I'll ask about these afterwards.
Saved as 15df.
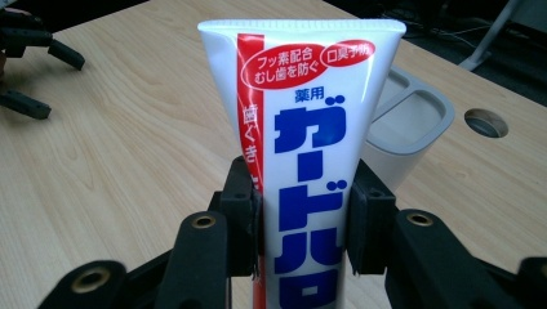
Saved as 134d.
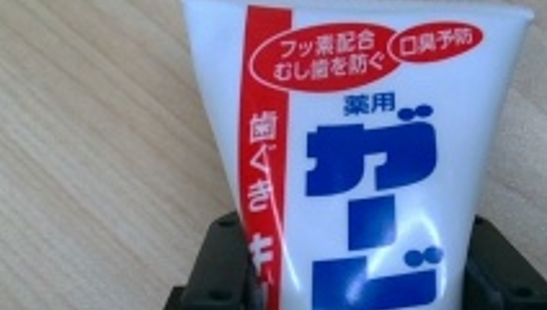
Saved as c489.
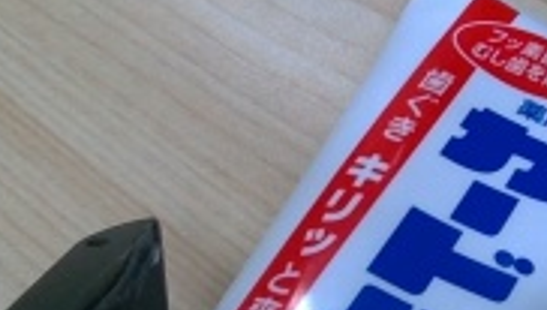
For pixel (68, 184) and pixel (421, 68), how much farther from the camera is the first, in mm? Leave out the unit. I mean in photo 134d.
43

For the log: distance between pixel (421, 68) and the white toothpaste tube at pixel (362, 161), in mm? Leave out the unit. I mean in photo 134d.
15

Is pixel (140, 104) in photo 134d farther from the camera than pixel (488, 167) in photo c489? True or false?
true

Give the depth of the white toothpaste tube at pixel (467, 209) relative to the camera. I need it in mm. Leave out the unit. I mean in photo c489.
92

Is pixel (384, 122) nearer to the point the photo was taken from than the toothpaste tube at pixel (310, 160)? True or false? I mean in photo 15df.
false

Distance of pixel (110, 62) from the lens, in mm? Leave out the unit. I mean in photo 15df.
400

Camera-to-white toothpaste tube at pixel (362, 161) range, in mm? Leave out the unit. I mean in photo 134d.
76

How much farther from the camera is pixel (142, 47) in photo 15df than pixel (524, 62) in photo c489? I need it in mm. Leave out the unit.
317

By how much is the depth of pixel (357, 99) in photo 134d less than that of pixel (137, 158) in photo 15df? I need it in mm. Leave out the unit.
224

